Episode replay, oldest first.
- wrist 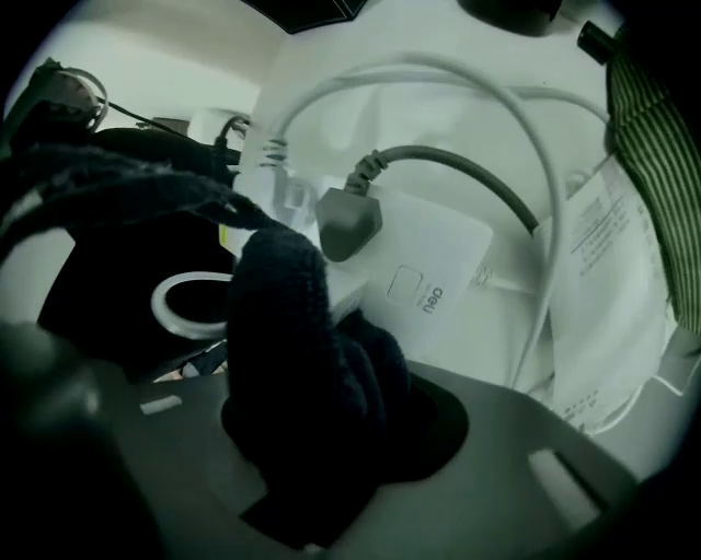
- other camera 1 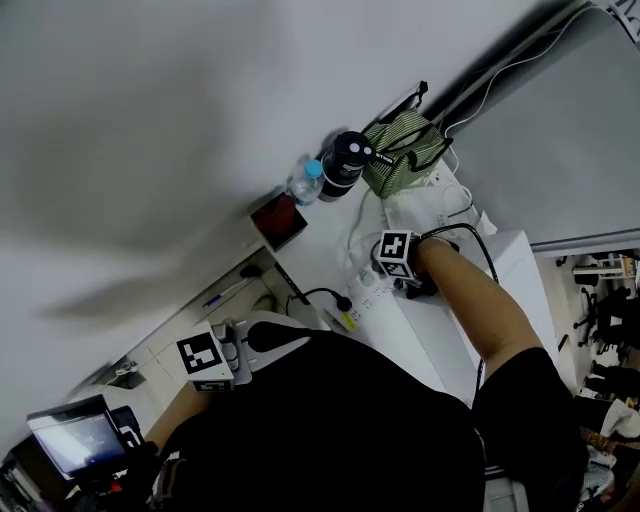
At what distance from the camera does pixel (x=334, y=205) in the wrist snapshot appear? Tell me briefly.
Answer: Depth: 8.2 cm.
